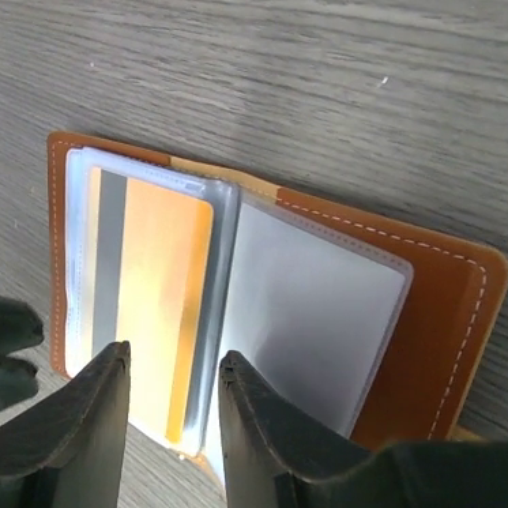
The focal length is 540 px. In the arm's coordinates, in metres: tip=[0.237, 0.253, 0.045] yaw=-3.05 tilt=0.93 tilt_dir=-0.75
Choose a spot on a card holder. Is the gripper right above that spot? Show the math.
Card holder: pixel (417, 392)
Where the gripper would land: (211, 343)
Gap right in the image ≈ 0.058 m
Gap up in the image ≈ 0.000 m
Image right, in the arm's axes = (cos(yaw), sin(yaw)) = (cos(-3.05), sin(-3.05)) = (-0.996, -0.091)
Image up, in the arm's axes = (-sin(yaw), cos(yaw)) = (0.091, -0.996)
Move = gap right · image right + gap up · image up = 0.058 · (-0.996, -0.091) + 0.000 · (0.091, -0.996) = (-0.058, -0.005) m
Goal = tip + move = (0.237, 0.253) + (-0.058, -0.005) = (0.179, 0.248) m
Distance to move = √((-0.058)² + (-0.005)²) = 0.058 m
Lined up (within 0.02 m)? 0.058 ≥ 0.02, so no
